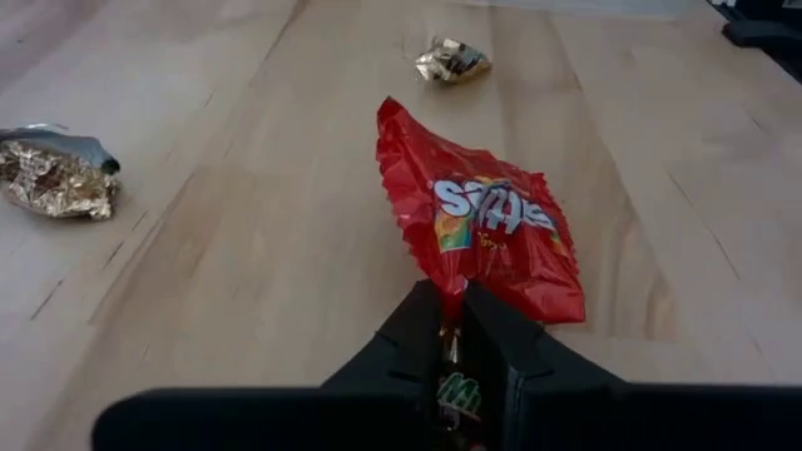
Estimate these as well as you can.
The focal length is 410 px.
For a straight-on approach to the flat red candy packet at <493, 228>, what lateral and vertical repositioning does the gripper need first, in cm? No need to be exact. Jog 1 centimeter to the right and 2 centimeters up.
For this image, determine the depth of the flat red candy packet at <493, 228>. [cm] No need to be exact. 10 centimeters, roughly.
